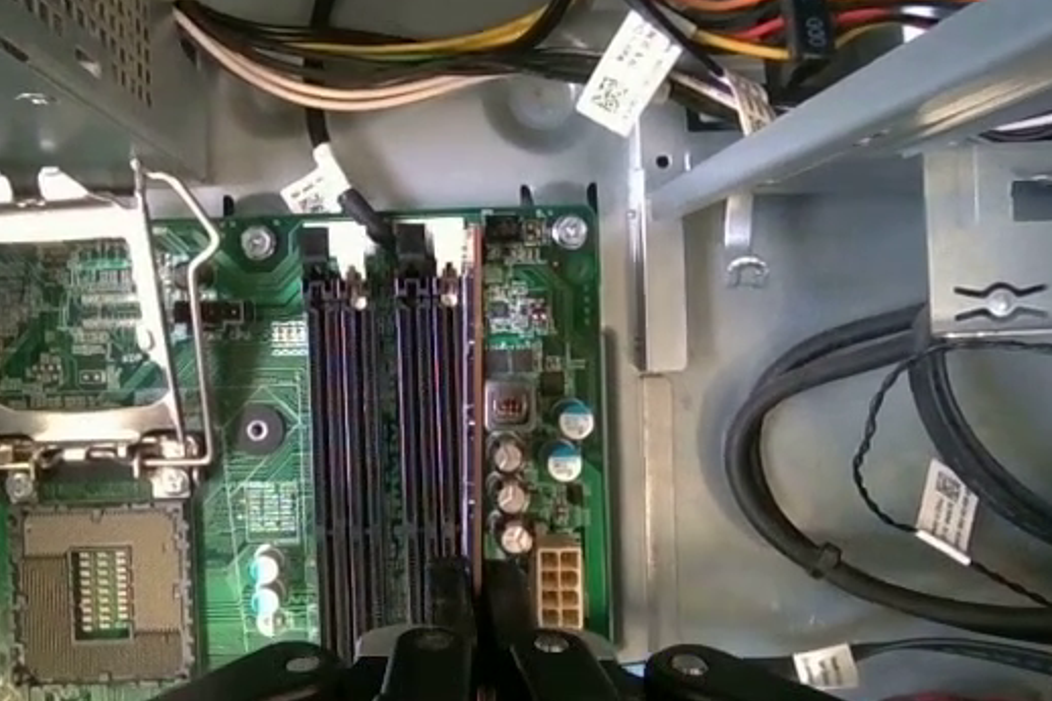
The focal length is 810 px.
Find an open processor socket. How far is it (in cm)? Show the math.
Pixel: (96, 592)
Endpoints: (99, 508), (105, 681)
Apparent span = √((105 − 99)² + (681 − 508)²) = 173 px
Actual span ≈ 4.1 cm
Depth = focal length × actual span ÷ apparent span = 810 × 4.1 ÷ 173 = 19.2 cm
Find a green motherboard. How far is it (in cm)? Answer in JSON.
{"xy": [256, 513], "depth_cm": 18.8}
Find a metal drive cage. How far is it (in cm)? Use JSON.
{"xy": [825, 122], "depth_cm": 10.7}
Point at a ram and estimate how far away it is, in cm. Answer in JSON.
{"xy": [474, 513], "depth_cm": 17.5}
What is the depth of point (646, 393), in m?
0.199
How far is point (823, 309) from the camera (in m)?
0.200
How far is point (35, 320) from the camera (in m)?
0.187
